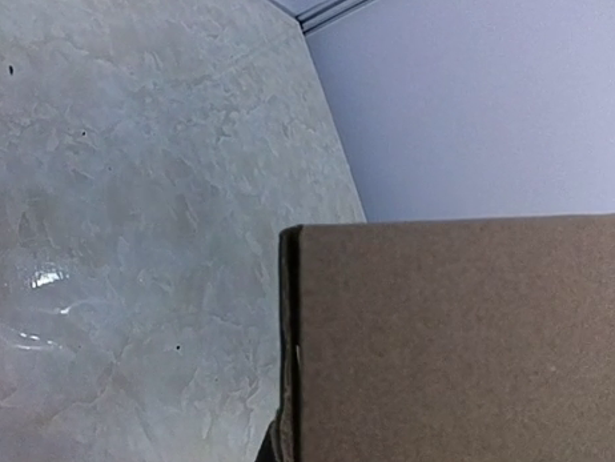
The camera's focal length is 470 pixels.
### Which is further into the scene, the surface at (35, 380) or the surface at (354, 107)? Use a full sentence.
Depth comparison of the surface at (35, 380) and the surface at (354, 107): the farther is the surface at (354, 107).

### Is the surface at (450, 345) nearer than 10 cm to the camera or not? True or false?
True

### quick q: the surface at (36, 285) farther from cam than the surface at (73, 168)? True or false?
False

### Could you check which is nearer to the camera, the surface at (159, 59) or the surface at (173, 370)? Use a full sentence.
Comparing the surface at (159, 59) and the surface at (173, 370), the smaller distance from the camera belongs to the surface at (173, 370).

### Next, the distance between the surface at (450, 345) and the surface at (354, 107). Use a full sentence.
The distance from the surface at (450, 345) to the surface at (354, 107) is 76.1 cm.

